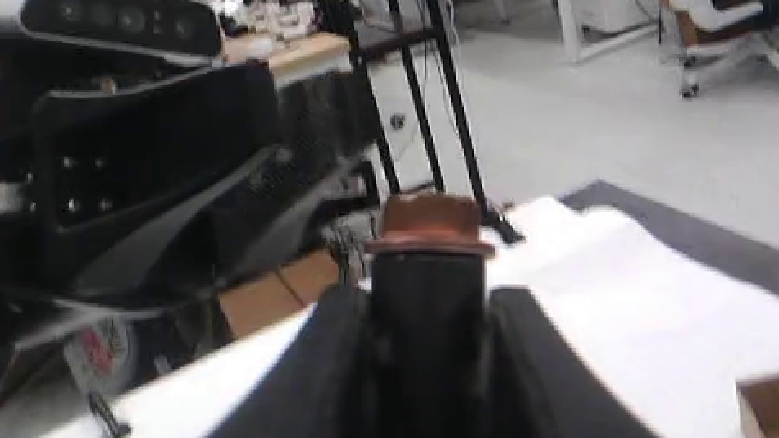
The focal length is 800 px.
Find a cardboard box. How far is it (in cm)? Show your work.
Location: (259, 302)
Endpoints: (227, 318), (336, 269)
Apparent span = sqrt((336 - 227)^2 + (318 - 269)^2) = 120 px
Real span ≈ 30.4 cm
Depth = focal length * real span / apparent span = 800 * 30.4 / 120 = 202.7 cm
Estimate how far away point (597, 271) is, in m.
0.738
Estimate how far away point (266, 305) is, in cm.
206.9
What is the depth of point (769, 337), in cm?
60.5
